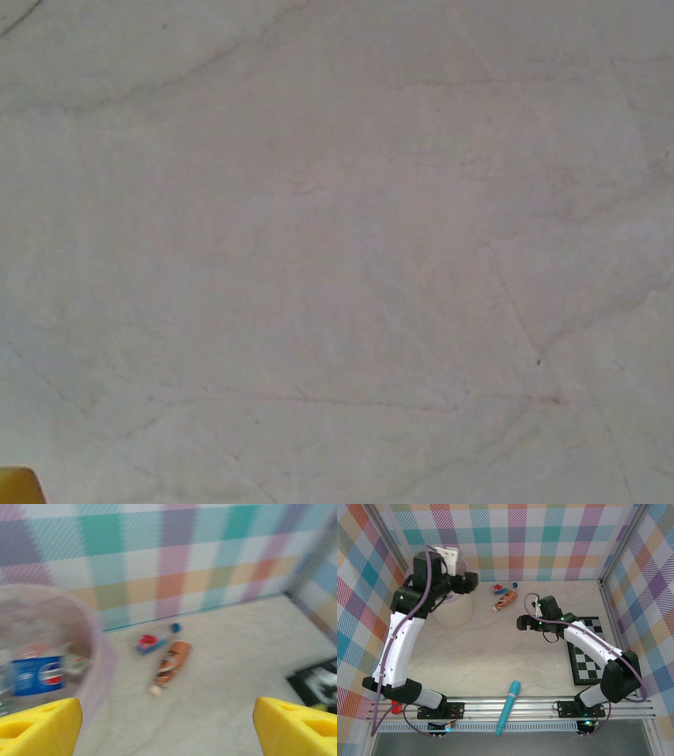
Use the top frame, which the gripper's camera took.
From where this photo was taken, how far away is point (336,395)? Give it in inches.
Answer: 11.1 inches
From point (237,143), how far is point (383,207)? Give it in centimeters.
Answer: 7.5 centimeters
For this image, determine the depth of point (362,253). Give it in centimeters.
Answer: 28.2 centimeters
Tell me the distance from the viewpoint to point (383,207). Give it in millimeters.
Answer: 280 millimeters
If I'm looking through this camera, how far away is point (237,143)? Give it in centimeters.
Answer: 31.6 centimeters
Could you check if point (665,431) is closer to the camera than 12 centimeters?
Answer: Nope
